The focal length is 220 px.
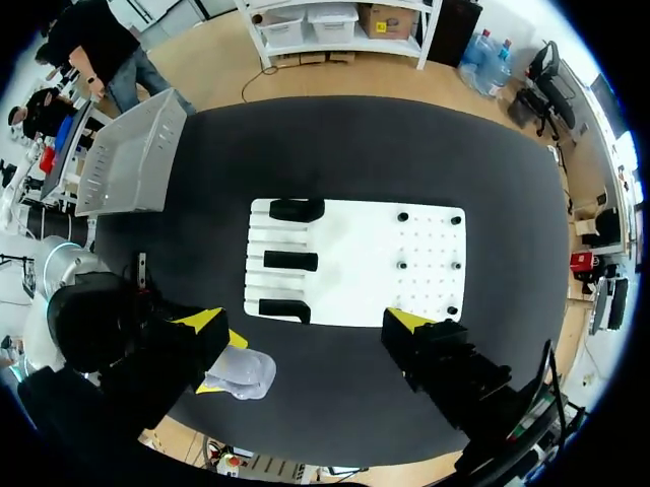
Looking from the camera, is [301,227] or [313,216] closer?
[313,216]

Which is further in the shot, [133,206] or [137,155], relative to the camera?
[137,155]

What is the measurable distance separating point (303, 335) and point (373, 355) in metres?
0.097

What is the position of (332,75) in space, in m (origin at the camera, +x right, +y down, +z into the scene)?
(0.134, -1.084, 1.140)

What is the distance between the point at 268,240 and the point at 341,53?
1.560 m

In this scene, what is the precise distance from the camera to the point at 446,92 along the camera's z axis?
3.347 feet

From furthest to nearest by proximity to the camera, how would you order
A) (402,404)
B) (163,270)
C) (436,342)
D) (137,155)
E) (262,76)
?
(262,76) > (137,155) > (163,270) > (402,404) > (436,342)

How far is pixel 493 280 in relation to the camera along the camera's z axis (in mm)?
227

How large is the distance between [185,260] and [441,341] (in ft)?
1.120

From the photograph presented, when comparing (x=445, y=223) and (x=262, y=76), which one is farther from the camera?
(x=262, y=76)

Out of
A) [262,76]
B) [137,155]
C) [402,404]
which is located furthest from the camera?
[262,76]

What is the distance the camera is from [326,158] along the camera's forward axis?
0.282 m

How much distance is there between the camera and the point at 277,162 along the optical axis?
29.2cm

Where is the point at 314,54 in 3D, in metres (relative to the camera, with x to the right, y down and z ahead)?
(0.012, -1.309, 1.124)

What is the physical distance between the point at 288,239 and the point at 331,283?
0.249 ft

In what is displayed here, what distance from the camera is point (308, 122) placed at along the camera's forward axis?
0.294 meters

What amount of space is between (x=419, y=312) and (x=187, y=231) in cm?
35.8

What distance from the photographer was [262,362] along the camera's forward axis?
10.1 centimetres

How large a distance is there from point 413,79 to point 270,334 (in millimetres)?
1638

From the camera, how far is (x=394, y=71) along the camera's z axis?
1.085 m

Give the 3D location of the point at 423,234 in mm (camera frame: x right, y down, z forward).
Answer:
(140, -2, 248)

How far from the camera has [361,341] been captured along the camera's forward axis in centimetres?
24.8

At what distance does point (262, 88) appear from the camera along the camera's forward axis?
1198 mm
